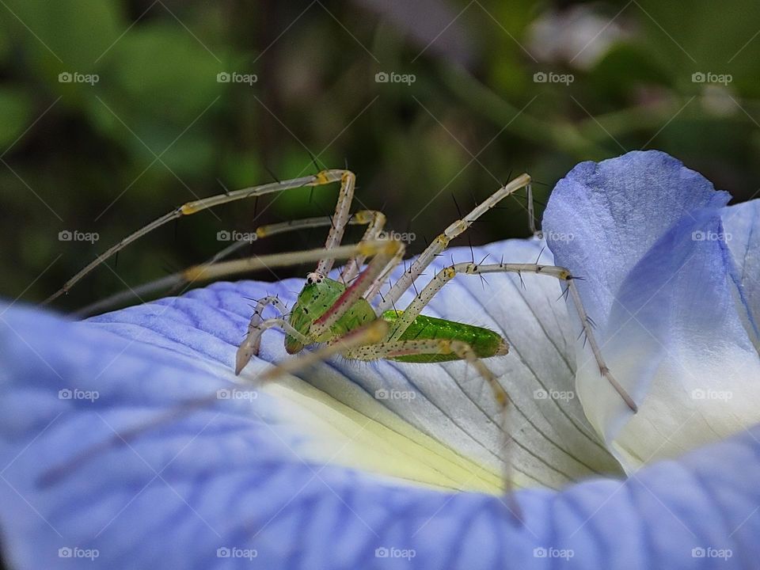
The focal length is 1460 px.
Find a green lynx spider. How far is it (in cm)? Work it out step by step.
Position in the image: (359, 288)
Edges: (109, 248), (592, 332)
Span in pixels = sqrt((592 - 109)^2 + (332 - 248)^2) = 490 px
Actual span ≈ 2.6 cm
Depth = focal length * actual span / span in pixels = 1460 * 2.6 / 490 = 7.7 cm
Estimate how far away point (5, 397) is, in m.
0.06
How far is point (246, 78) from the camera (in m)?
0.11
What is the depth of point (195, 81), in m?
0.11
